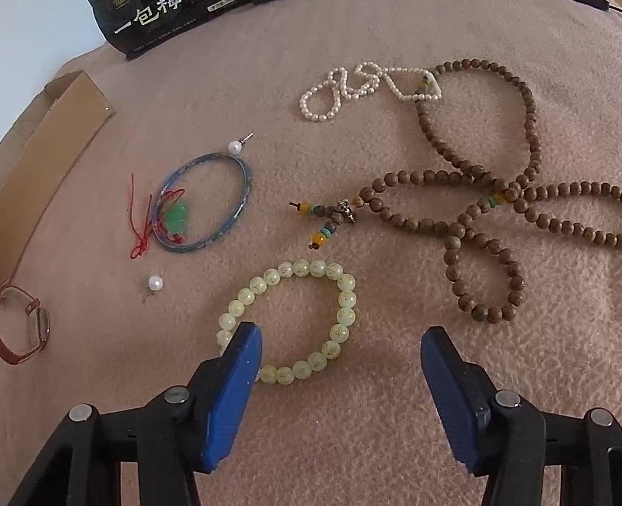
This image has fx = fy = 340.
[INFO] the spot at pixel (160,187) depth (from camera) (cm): 21.9
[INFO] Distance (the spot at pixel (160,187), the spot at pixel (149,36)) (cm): 32.9
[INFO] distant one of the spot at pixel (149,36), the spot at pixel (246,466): spot at pixel (149,36)
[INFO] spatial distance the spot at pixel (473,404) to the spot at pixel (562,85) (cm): 21.3
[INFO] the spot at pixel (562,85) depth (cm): 16.0
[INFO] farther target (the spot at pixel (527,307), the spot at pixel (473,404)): spot at pixel (527,307)
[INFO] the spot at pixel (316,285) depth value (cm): 15.4
